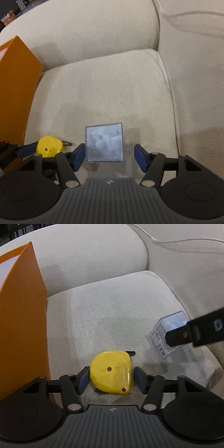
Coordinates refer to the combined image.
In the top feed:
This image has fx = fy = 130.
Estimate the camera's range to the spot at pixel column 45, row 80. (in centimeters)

Around 26.2 centimeters.

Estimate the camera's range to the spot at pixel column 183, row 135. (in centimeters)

Around 18.4 centimeters.

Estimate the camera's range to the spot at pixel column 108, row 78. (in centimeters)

Around 24.0 centimeters.

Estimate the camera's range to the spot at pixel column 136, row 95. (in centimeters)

Around 22.1 centimeters.

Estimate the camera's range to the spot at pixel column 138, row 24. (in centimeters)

Around 22.2 centimeters.

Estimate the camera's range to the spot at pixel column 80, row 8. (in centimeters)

Around 22.1 centimeters.

